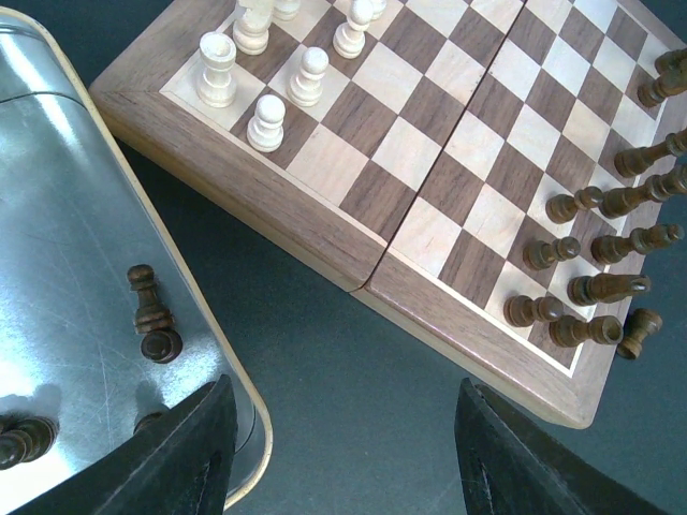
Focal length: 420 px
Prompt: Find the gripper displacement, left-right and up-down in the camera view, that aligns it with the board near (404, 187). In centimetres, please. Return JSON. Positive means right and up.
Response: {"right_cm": 2.6, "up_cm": 1.4}

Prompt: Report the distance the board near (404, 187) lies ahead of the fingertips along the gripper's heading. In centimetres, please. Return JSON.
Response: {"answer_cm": 13.1}

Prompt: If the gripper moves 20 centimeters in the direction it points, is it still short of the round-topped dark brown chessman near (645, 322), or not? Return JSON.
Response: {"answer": false}

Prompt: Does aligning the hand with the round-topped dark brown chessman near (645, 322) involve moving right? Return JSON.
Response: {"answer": true}

